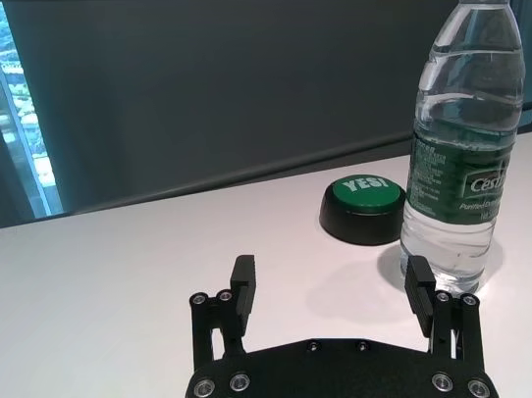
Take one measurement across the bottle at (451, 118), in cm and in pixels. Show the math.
True size ~ 5.9 cm
Endpoints: (416, 114), (517, 128)
Apparent size = sqrt((517 - 416)**2 + (128 - 114)**2) = 102 px
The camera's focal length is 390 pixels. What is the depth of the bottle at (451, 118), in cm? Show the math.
Distance from the camera = focal length * true size / apparent size = 390 * 5.9 / 102 = 22.6 cm
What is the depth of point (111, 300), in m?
0.288
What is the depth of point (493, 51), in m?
0.213
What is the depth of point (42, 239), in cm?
35.5
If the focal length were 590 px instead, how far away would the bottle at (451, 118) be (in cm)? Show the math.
Distance from the camera = focal length * true size / apparent size = 590 * 5.9 / 102 = 34.1 cm
